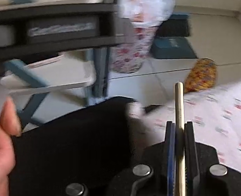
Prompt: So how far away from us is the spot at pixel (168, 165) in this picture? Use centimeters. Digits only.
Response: 8.3

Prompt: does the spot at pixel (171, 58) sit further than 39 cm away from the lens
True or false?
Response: True.

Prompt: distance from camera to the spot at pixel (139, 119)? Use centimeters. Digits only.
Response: 24.0

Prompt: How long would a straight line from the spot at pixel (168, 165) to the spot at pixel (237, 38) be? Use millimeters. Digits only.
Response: 1360

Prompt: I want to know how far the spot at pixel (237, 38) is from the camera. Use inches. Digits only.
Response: 46.1

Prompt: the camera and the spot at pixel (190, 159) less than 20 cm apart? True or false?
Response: True.

